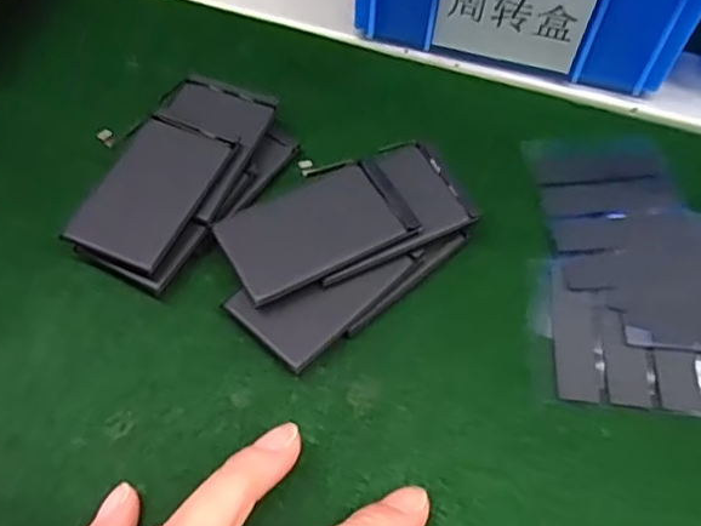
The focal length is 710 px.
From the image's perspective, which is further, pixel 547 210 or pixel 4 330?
pixel 547 210

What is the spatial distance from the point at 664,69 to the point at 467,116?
0.072m

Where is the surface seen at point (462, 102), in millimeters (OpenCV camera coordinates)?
(43, -62, 279)

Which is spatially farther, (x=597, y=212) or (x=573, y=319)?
(x=597, y=212)

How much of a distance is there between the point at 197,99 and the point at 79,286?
0.078 meters

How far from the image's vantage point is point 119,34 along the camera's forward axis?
28.9 cm

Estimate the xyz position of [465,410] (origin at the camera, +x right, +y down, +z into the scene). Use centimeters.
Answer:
(3.3, 4.3, 20.7)

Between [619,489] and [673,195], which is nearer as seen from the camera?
[619,489]

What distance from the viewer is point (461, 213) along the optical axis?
0.233 m

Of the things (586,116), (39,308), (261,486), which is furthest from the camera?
(586,116)

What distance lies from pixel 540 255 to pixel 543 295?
0.015 m

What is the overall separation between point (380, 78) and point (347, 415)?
0.141m

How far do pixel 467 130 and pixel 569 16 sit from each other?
0.171 feet

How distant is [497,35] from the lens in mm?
274

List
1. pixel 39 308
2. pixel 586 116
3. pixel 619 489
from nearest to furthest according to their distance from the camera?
pixel 619 489, pixel 39 308, pixel 586 116

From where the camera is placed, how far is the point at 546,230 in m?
0.242

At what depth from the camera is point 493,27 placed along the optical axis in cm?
27.2

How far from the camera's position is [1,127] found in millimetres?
265

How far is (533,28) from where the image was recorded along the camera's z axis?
26.8 centimetres

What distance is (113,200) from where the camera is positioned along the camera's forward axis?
0.744ft

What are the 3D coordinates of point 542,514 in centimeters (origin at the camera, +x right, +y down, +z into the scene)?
(5.2, 6.8, 19.2)

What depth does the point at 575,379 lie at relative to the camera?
214mm

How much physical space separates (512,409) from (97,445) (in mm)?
120
